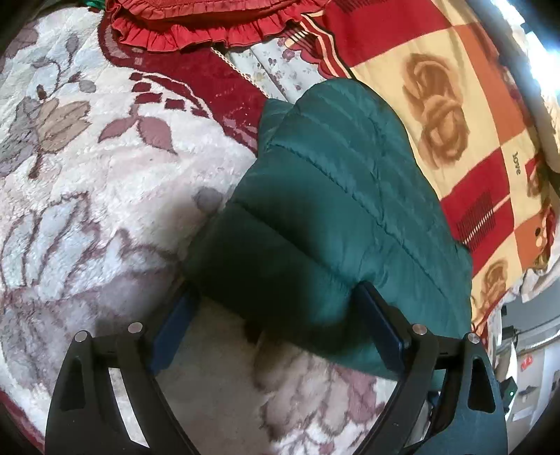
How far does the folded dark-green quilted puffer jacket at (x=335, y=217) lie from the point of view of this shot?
11.3 cm
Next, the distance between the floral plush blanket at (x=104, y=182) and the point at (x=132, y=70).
18.5 cm
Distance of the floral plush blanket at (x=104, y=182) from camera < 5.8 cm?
nope
